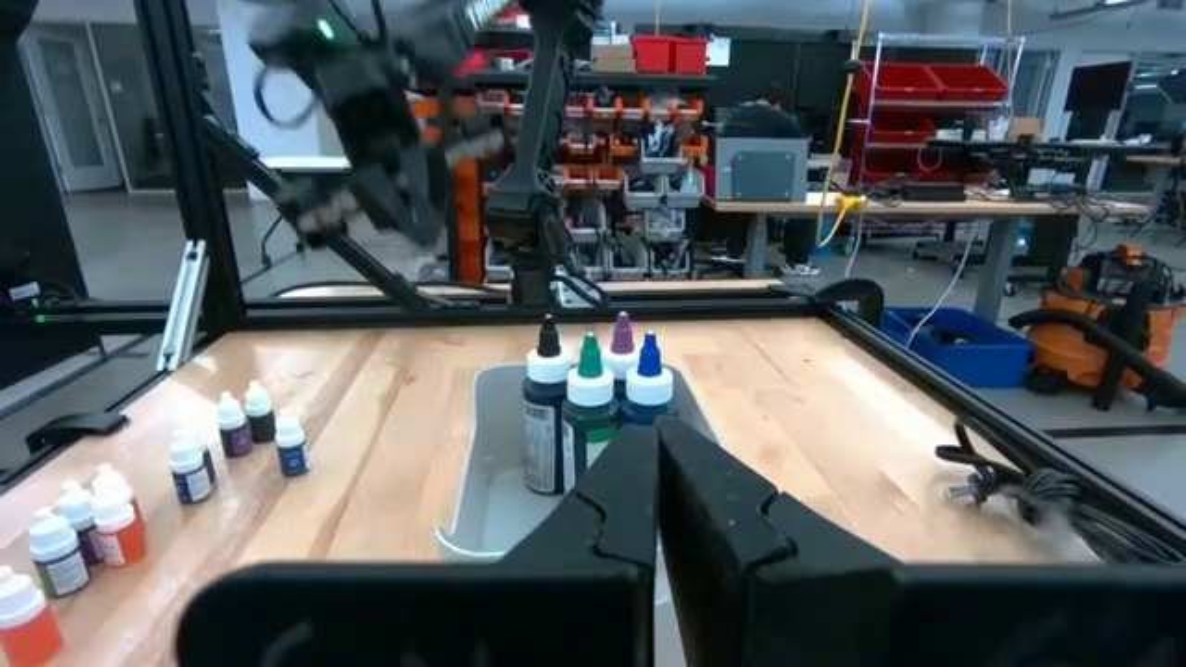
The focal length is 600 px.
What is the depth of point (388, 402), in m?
0.534
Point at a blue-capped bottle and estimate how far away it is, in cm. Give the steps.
Pixel: (649, 378)
Edge pixels: (627, 375), (672, 383)
Span in pixels = sqrt((672 - 627)^2 + (383 - 375)^2) = 46 px
Actual span ≈ 2.7 cm
Depth = focal length * actual span / span in pixels = 600 * 2.7 / 46 = 35.2 cm
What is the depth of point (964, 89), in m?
3.897
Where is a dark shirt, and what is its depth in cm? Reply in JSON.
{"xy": [760, 121], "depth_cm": 240.4}
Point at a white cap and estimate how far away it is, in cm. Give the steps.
Pixel: (50, 534)
Edge pixels: (50, 511), (55, 559)
Span in pixels = sqrt((55 - 50)^2 + (559 - 511)^2) = 48 px
Actual span ≈ 2.5 cm
Depth = focal length * actual span / span in pixels = 600 * 2.5 / 48 = 31.2 cm
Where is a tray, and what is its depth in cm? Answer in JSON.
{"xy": [504, 510], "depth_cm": 38.4}
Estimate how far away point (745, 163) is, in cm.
221.9
